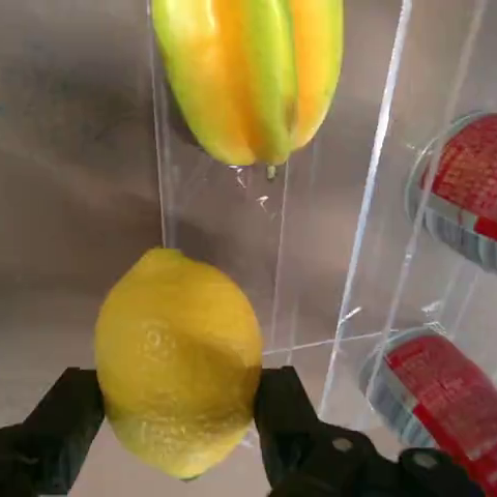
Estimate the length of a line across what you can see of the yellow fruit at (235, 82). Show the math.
Actual size ≈ 6.7 cm
Edge pixels: (170, 82), (335, 82)
Apparent size = 335 - 170 = 165 px
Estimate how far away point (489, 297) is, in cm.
33.2
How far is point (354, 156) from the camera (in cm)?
23.5
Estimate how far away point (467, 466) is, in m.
0.152
